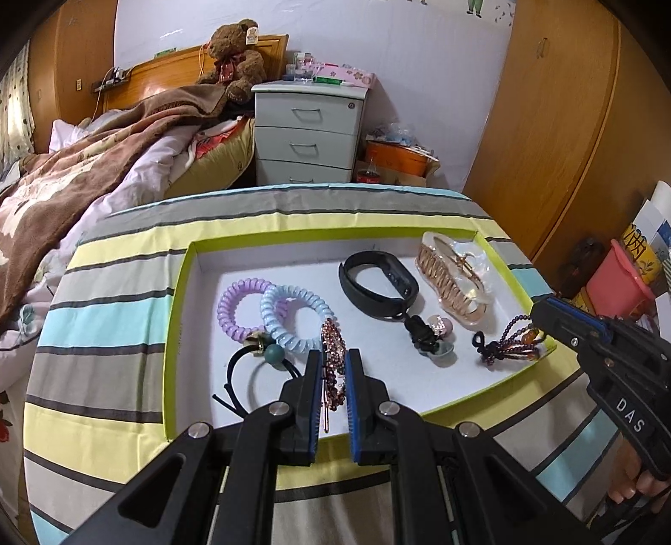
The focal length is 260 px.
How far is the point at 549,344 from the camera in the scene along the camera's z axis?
15.9cm

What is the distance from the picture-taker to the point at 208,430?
0.203ft

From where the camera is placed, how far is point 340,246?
8.82 inches

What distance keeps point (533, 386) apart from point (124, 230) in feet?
1.496

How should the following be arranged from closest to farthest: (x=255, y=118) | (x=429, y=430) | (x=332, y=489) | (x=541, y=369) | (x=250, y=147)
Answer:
(x=429, y=430)
(x=332, y=489)
(x=541, y=369)
(x=255, y=118)
(x=250, y=147)

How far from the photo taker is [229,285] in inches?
7.44

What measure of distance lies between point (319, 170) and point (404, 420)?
0.997 metres

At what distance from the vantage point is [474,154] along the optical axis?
1.198m

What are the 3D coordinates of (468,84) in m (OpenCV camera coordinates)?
(0.671, -0.964, 0.944)

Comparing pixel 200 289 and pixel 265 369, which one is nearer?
pixel 265 369

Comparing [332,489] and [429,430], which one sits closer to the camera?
[429,430]

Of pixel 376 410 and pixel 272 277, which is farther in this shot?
pixel 272 277

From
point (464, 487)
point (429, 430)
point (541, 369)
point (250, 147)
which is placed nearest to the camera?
point (464, 487)

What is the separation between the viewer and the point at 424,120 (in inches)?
44.65

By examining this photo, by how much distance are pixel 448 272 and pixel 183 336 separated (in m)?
0.198

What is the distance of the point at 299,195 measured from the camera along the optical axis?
1.010 feet

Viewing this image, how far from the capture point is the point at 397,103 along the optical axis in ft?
3.596

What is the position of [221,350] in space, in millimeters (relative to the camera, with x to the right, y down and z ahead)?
(-76, 51, 157)

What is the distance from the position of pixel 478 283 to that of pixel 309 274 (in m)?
0.139

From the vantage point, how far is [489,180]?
0.987m

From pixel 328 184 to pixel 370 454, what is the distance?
0.322m

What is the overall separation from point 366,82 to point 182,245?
3.616ft

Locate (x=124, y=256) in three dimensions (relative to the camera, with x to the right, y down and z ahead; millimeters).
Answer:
(-219, -21, 207)
